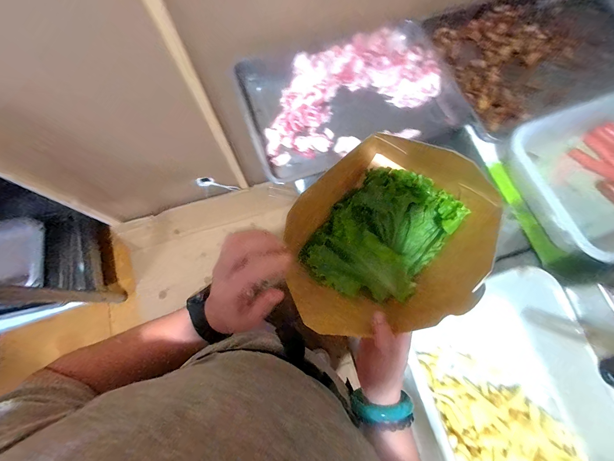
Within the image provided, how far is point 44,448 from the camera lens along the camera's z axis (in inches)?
6.69

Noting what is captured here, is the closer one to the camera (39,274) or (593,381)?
(593,381)

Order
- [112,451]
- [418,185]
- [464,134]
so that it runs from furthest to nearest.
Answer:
[464,134], [418,185], [112,451]

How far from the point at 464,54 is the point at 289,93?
0.458m

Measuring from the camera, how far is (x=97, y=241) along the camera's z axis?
125.0cm

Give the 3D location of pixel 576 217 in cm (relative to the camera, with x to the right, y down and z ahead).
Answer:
(53.1, -2.5, 55.2)

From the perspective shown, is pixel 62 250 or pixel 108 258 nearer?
pixel 62 250

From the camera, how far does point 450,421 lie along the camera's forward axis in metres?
0.486

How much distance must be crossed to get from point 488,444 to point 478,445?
0.050ft

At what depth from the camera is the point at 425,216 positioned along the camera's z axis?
35.1cm

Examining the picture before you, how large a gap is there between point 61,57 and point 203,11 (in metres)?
0.465

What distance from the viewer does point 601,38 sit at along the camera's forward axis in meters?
0.720

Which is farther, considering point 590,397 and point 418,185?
point 590,397

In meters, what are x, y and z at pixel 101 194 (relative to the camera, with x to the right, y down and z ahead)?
(-0.861, -0.149, 1.171)

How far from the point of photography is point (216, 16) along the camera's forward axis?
69.1cm

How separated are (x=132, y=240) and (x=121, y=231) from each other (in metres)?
0.064

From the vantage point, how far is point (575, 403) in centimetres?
49.6

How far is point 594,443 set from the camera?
0.462 meters

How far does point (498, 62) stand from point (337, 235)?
69.8cm

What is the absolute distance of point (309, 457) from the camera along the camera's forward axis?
214mm

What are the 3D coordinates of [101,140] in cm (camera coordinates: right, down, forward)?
(-77.7, -34.2, 105.7)

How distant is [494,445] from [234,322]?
18.84 inches

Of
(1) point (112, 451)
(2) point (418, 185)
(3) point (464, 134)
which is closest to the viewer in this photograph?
(1) point (112, 451)
